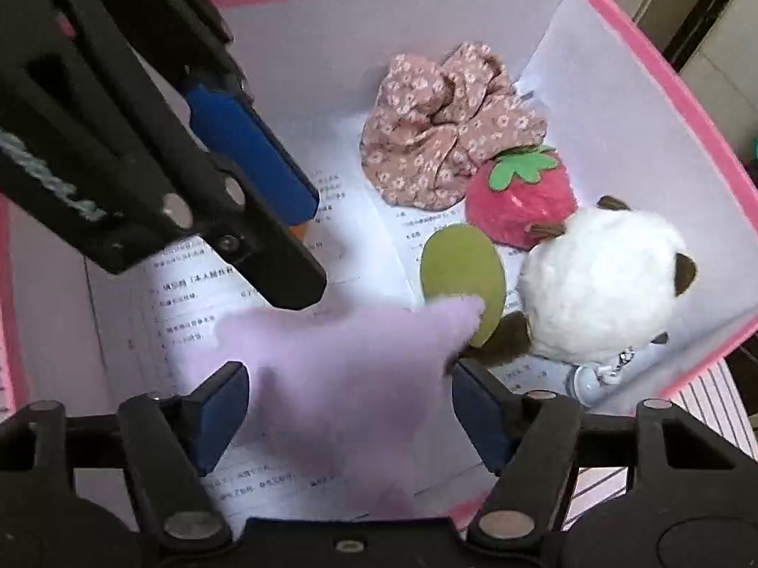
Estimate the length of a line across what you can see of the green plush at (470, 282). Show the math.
Real span ≈ 4.9 cm
Edges: (427, 240), (502, 314)
Span in the image = √((502 − 427)² + (314 − 240)²) = 105 px
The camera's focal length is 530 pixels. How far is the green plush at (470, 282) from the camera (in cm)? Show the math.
Depth = focal length × real span / span in the image = 530 × 4.9 / 105 = 24.7 cm
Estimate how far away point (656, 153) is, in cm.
23.4
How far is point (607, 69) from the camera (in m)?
0.250
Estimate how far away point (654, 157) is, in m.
0.236
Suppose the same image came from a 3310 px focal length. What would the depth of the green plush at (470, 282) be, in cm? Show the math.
Depth = focal length × real span / span in the image = 3310 × 4.9 / 105 = 154.5 cm
